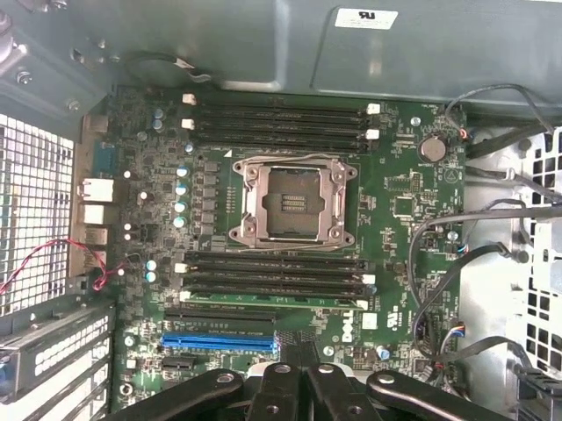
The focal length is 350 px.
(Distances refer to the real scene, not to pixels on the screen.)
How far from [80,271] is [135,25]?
0.594 ft

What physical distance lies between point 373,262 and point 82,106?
24.5cm

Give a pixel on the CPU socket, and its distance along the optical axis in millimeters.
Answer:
(293, 197), 287 millimeters

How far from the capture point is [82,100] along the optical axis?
8.88 inches

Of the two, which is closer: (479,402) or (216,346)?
(216,346)

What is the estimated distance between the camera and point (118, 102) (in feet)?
0.951

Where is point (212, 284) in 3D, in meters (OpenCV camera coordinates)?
(-0.056, 0.058, 0.285)

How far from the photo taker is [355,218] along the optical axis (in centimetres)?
28.9

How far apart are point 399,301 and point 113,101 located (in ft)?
0.962

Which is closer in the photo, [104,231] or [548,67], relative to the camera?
[548,67]

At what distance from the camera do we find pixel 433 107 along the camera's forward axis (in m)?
0.292

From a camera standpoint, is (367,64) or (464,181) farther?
(464,181)

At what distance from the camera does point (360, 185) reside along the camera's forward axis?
0.290 m

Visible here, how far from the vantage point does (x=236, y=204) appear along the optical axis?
28.9 centimetres

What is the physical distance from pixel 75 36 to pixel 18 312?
0.545ft

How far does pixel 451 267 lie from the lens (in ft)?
0.933

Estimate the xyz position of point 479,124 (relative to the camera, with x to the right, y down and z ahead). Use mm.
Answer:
(177, -81, 305)

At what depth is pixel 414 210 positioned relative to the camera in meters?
0.290
